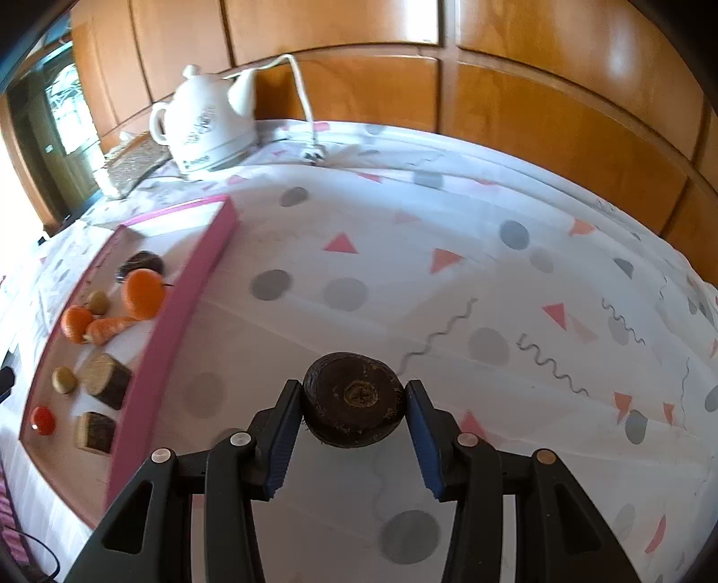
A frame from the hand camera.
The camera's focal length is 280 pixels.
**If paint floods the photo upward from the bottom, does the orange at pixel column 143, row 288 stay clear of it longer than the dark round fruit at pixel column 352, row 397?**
yes

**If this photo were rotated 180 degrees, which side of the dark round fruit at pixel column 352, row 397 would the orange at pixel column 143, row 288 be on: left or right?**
right

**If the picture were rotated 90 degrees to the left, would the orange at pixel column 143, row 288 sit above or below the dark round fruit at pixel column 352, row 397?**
below

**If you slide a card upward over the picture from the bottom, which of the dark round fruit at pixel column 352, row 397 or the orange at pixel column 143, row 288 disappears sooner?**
the dark round fruit

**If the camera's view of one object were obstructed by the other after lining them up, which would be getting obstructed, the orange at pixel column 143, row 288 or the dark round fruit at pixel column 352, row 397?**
the orange

